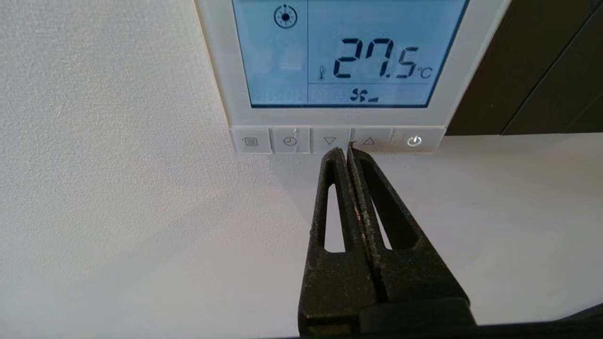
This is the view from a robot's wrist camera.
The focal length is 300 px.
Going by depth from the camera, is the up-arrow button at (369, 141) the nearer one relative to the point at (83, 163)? Yes
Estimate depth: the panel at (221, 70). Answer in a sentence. The z-distance from the camera to the panel at (221, 70) is 95 mm.
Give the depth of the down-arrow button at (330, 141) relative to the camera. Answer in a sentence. The z-distance from the camera to the down-arrow button at (330, 141) is 119 mm.
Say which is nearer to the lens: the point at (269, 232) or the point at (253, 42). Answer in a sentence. Out of the point at (269, 232) and the point at (253, 42), closest to the camera is the point at (253, 42).
